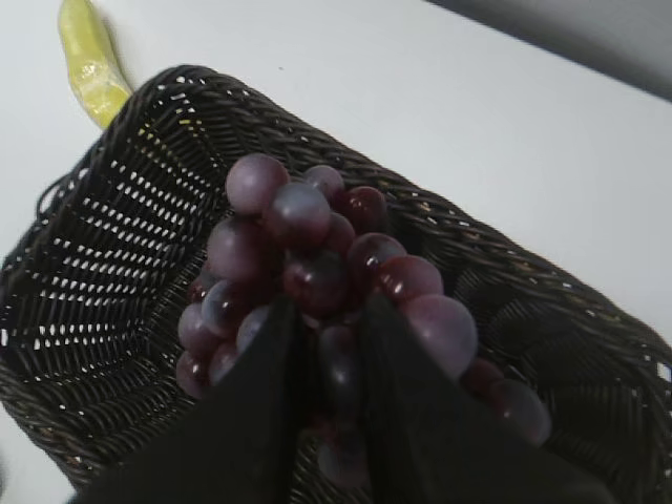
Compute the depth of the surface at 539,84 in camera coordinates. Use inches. 12.8
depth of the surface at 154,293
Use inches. 12.8
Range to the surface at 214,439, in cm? 6.8
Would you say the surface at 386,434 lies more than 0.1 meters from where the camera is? no
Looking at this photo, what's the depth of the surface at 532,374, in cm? 25.8
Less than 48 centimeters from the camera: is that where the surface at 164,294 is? yes
